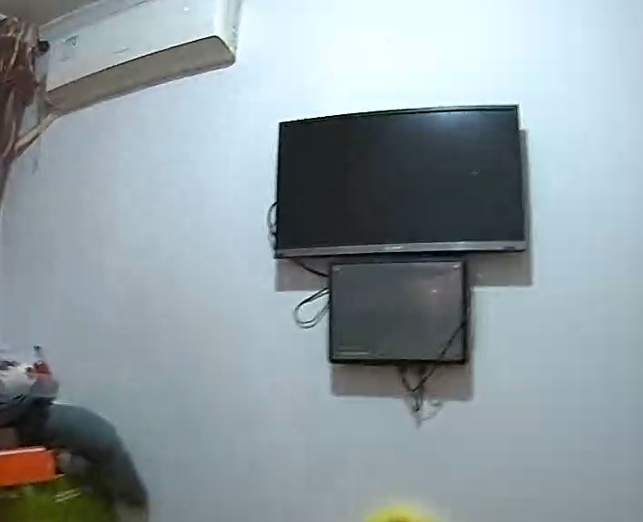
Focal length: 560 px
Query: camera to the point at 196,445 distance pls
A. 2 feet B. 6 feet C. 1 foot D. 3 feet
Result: B
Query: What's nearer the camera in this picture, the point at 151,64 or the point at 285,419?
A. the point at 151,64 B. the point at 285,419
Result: B
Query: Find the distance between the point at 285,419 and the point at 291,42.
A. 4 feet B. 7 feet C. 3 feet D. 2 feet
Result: A
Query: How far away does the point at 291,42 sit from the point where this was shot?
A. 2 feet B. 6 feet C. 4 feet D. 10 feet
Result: B
